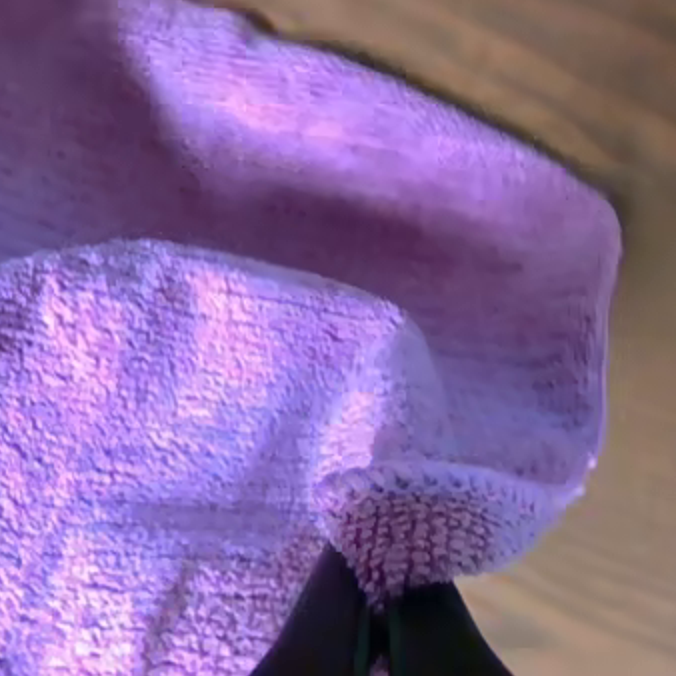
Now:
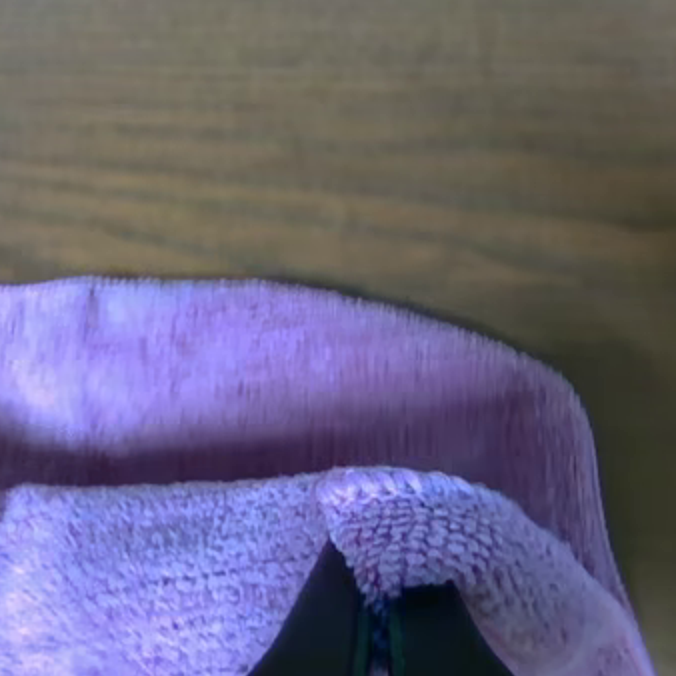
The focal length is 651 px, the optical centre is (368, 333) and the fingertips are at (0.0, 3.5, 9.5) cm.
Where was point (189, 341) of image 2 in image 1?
[323, 92]
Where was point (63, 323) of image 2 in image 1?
[215, 40]
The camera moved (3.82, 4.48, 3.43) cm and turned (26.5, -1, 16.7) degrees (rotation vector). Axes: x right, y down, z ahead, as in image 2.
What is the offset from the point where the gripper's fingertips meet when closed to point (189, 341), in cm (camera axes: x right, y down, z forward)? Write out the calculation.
In image 1: (323, 92)
Lens distortion: small
Without the rotation = (323, 92) rotated by (-26.5, 1, -16.7) degrees = (316, 420)
Shift in x = 316 - 189 = 127 px
Pixels from centre = 316 - 368 = -52 px
Depth = (focal length * move right - pixels from centre * move ahead) / shift = (651 * 3.82 - (-52) * 3.43) / 127 = (2486.82 - (-178.36)) / 127 = 2665.18 / 127 = 21.0 cm
Right of the camera = (x - centre x) * depth / focal length = (189 - 368) * 21.0 / 651 = -5.8 cm
Down from the camera = (y - centre y) * depth / focal length = (341 - 333) * 21.0 / 651 = 0.3 cm
Offset = (right, down, depth) - fingertips = (-5.8, 0.3, 21.0) - (0.0, 3.5, 9.5) = (-5.8, -3.2, 11.5) cm
If I closed now, would that point be between the fingertips? no
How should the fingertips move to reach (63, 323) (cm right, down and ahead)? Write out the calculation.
In image 1: (215, 40)
Lens distortion: small
Without the rotation = (215, 40) rotated by (-26.5, 1, -16.7) degrees = (208, 404)
Shift in x = 208 - 63 = 145 px
Pixels from centre = 208 - 368 = -160 px
Depth = (focal length * move right - pixels from centre * move ahead) / shift = (651 * 3.82 - (-160) * 3.43) / 145 = (2486.82 - (-548.8)) / 145 = 3035.62 / 145 = 20.9 cm
Right of the camera = (x - centre x) * depth / focal length = (63 - 368) * 20.9 / 651 = -9.8 cm
Down from the camera = (y - centre y) * depth / focal length = (323 - 333) * 20.9 / 651 = -0.3 cm
Offset = (right, down, depth) - fingertips = (-9.8, -0.3, 20.9) - (0.0, 3.5, 9.5) = (-9.8, -3.8, 11.4) cm
If I closed now, would that point be between the fingertips? no
